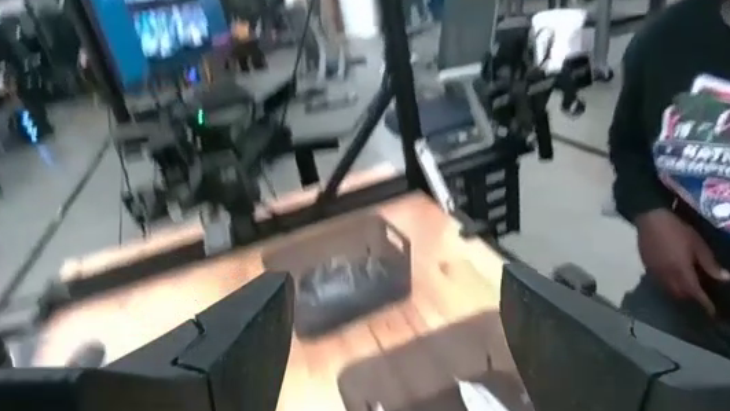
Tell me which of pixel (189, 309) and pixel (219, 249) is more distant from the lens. pixel (219, 249)
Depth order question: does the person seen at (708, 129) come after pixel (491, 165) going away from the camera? Nope
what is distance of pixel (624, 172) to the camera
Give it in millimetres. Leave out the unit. 778
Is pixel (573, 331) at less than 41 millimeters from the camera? Nope
